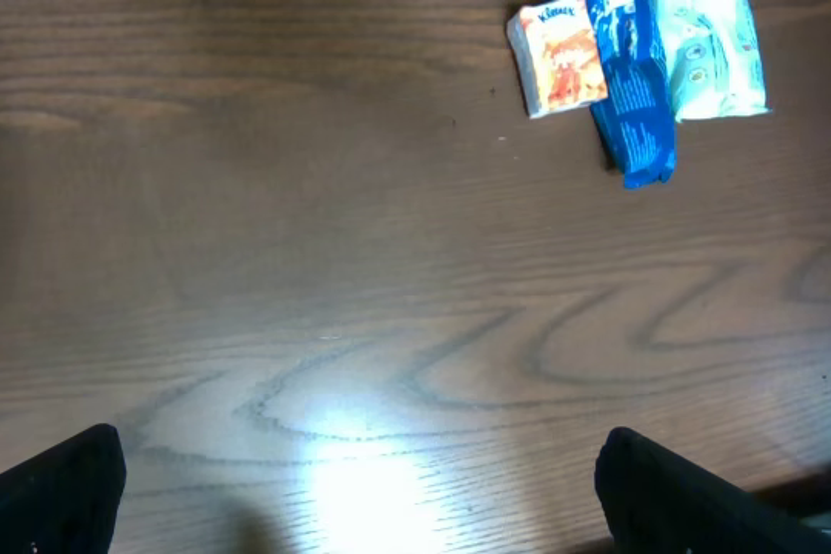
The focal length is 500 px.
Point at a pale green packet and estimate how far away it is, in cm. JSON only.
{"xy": [708, 31], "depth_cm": 37.2}
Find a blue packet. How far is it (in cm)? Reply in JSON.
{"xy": [633, 116], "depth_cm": 36.4}
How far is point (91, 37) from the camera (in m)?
0.329
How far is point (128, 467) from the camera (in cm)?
34.3
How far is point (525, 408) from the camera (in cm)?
38.7
